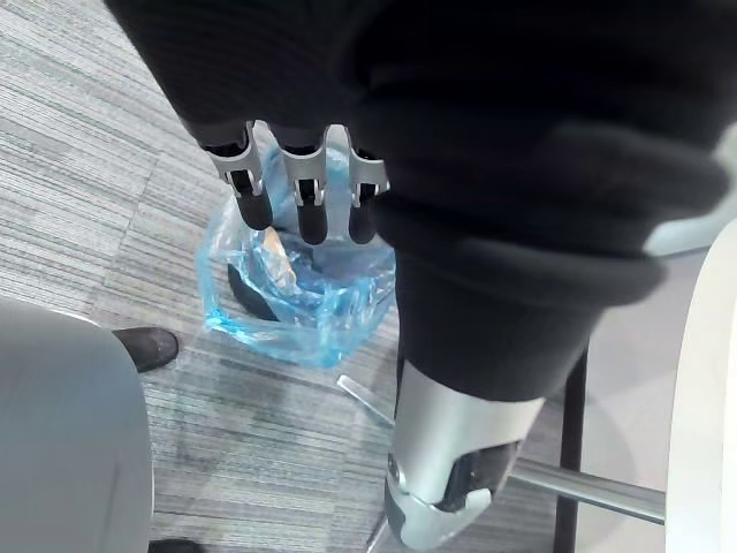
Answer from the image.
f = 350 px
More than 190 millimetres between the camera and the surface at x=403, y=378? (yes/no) No.
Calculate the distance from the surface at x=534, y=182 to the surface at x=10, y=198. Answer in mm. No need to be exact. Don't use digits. Six hundred seventy-four millimetres.
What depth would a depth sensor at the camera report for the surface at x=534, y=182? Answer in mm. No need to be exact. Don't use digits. Fifty-four millimetres.
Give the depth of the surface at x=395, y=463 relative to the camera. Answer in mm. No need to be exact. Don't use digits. One hundred sixteen millimetres.
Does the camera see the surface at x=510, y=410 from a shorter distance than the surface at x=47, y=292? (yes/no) Yes.
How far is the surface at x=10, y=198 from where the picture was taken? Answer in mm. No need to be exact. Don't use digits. Four hundred sixty-seven millimetres.
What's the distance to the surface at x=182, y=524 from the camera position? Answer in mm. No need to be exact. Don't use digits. Five hundred twelve millimetres.
